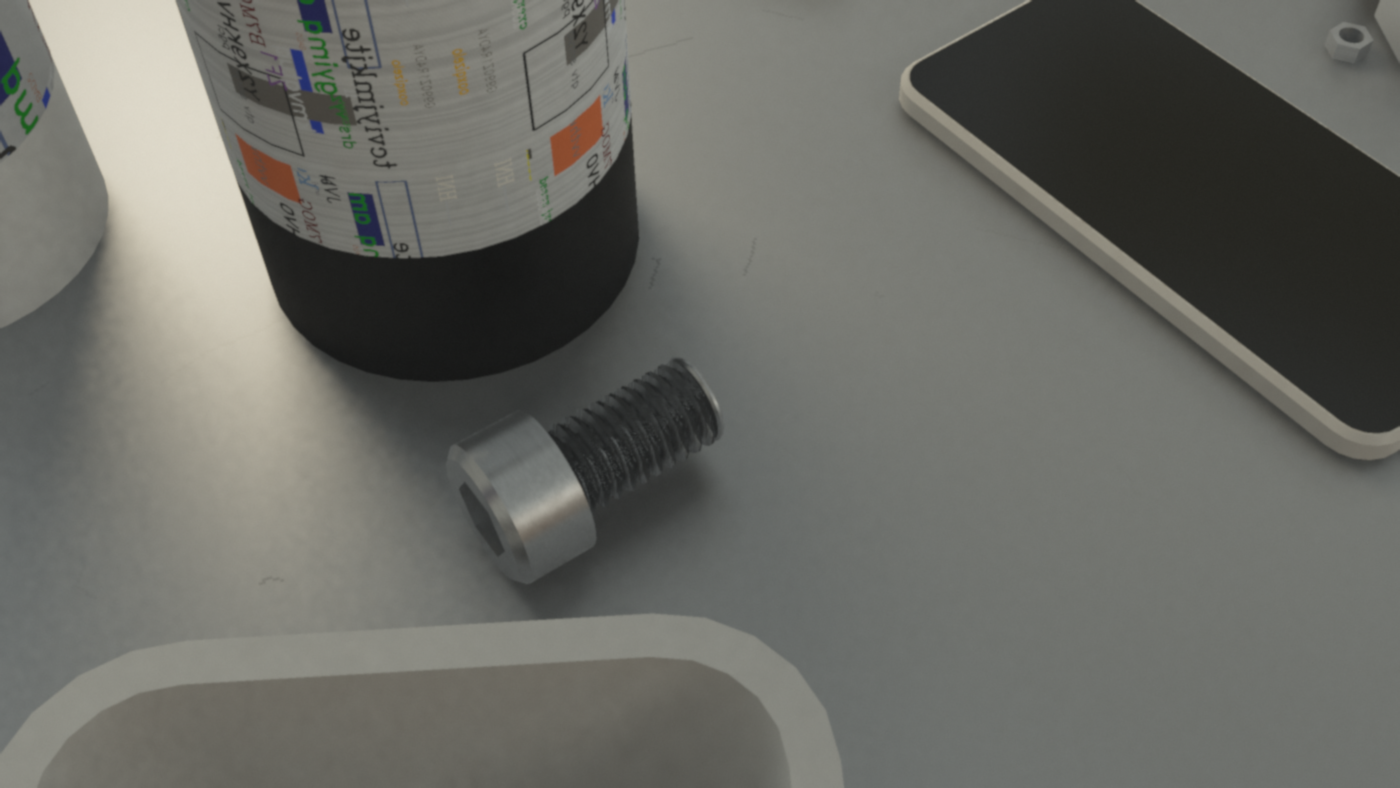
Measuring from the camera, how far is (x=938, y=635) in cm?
30.8

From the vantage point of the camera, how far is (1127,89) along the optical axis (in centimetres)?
39.4

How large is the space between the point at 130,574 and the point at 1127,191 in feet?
0.779

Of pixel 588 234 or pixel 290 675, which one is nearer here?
pixel 290 675

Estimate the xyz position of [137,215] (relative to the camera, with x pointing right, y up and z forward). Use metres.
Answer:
(-0.136, 0.043, 0.383)

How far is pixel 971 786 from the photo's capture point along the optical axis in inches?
11.36

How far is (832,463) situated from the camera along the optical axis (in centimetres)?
33.4

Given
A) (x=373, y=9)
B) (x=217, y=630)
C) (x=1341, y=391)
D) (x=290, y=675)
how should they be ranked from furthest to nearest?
(x=1341, y=391), (x=217, y=630), (x=373, y=9), (x=290, y=675)

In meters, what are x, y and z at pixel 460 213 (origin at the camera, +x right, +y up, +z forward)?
(-0.047, 0.035, 0.310)

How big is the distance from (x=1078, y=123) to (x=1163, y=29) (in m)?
0.045

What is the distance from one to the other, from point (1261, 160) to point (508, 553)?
20.6 cm

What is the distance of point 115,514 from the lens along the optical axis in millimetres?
328

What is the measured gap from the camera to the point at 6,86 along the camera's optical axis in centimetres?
33.1

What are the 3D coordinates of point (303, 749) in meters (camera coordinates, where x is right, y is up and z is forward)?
(-0.056, -0.050, 0.223)

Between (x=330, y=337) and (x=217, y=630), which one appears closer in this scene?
(x=217, y=630)

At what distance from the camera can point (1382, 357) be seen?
33.9 centimetres

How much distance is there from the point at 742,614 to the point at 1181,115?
0.174 m

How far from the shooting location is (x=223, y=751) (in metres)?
0.222

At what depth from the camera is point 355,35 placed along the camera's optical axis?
10.77 inches

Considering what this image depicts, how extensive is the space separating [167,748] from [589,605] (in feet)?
0.358

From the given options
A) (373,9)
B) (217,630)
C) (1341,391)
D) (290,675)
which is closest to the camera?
(290,675)

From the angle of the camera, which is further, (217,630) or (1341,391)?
(1341,391)

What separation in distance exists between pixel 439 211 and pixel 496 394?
0.053 metres
